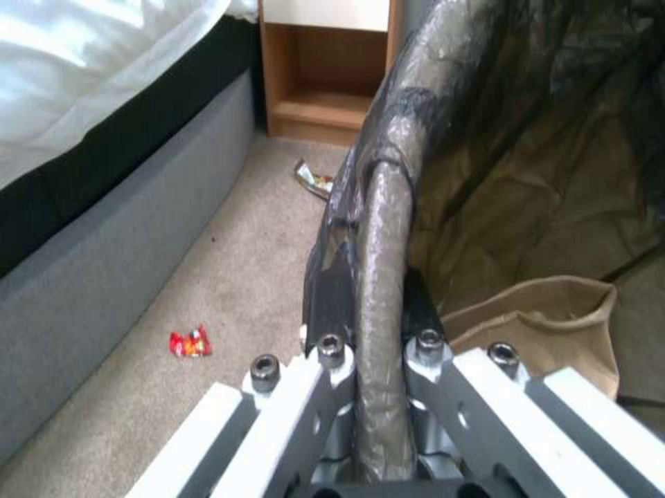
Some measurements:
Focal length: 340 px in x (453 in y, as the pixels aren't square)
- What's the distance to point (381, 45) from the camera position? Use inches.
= 46.0
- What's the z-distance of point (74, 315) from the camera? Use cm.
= 53.2
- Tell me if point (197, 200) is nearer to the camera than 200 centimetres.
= yes
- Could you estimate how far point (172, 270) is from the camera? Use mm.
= 735
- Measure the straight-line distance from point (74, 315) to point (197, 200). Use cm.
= 31.9
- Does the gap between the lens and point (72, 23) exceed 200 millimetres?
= yes
